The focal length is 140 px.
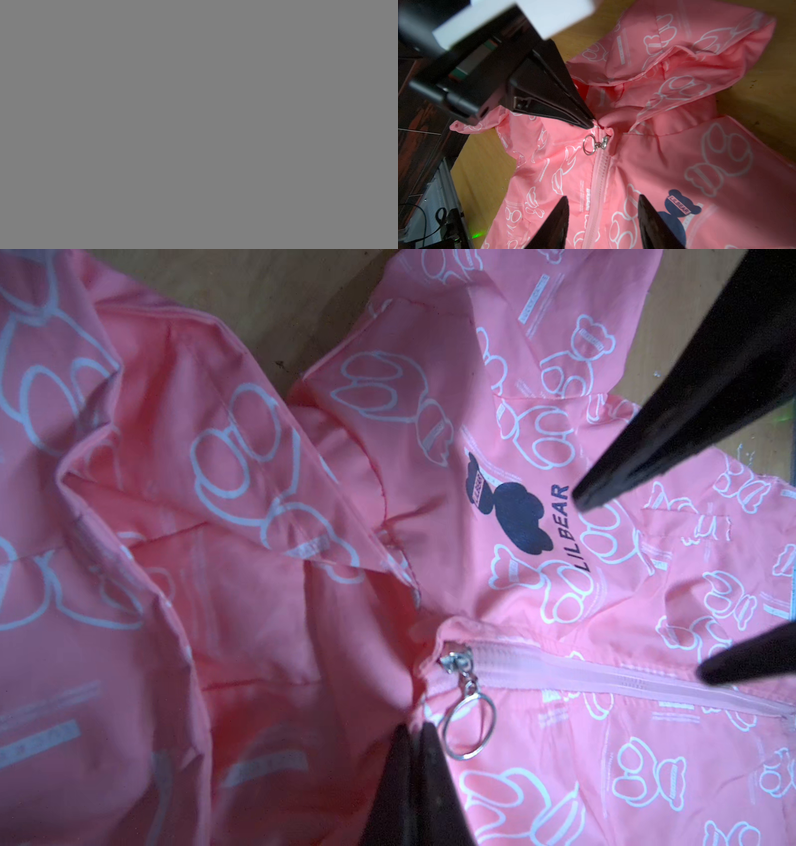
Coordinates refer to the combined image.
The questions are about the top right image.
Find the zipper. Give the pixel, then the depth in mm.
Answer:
[598,172], 157 mm

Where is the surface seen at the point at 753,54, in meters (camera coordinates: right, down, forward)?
(0.162, -0.067, 0.145)

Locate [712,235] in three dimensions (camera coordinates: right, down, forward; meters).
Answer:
(0.103, 0.093, 0.124)

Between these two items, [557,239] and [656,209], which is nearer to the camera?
[557,239]

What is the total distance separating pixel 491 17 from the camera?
63 millimetres

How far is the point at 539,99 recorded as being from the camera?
10.6 cm

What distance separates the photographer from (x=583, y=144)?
16.6cm

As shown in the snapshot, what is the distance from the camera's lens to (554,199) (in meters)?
0.196

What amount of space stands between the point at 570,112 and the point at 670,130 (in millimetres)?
114

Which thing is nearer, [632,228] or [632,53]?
[632,228]

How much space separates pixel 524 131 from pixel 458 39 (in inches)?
8.90

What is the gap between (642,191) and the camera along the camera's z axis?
149 mm

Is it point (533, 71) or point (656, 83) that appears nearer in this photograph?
point (533, 71)

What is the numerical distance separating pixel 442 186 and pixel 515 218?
416 mm

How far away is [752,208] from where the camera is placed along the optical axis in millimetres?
120

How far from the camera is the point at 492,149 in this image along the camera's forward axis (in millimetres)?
385

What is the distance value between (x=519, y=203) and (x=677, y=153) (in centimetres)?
26.9

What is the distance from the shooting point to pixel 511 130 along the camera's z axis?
0.301 metres
